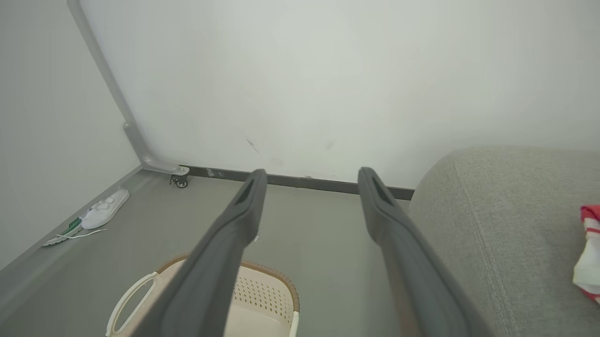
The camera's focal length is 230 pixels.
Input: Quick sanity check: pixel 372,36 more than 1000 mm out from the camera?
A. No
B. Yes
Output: A.
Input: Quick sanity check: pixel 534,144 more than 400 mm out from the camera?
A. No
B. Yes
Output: B.
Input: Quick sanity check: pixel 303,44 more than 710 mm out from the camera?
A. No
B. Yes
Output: A.
